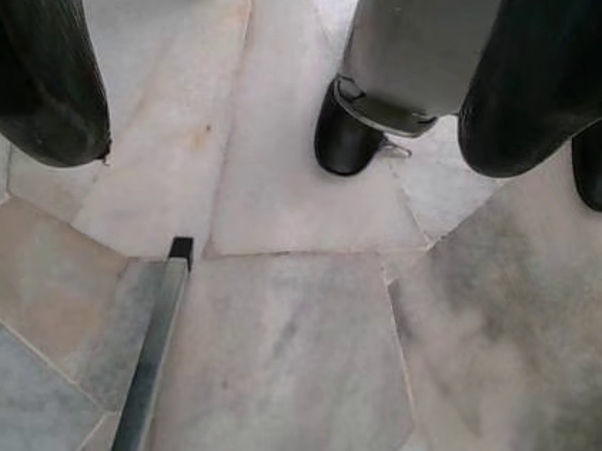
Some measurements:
Please tell me the depth of the floor at <291, 373> as seen from the camera. (Unit: mm) -> About 619 millimeters.
Which object, the surface at <355, 254> or the surface at <558, 93>, has more distance to the camera? -> It's the surface at <355, 254>.
how far away is the surface at <254, 6> from the camera in this shot
(Unit: mm) -> Somewhere near 616 millimeters.
Please compute the straight-line distance between the floor at <291, 373> and the surface at <186, 273>. (Unit: mm) -> Just about 158 millimeters.
